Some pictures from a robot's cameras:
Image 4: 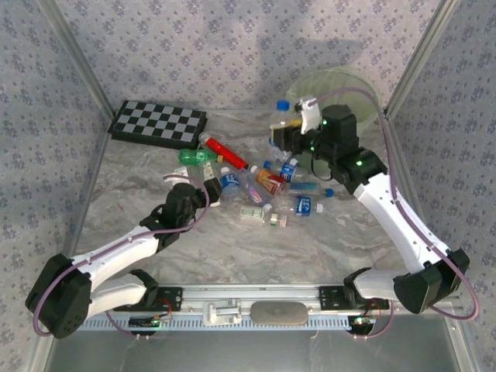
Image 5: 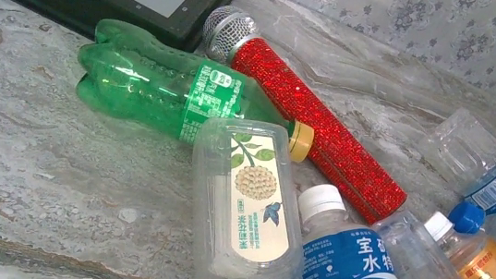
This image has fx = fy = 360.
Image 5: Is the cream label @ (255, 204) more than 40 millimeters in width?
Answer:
nope
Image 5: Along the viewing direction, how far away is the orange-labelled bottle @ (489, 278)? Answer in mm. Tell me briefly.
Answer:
The depth is 263 millimeters.
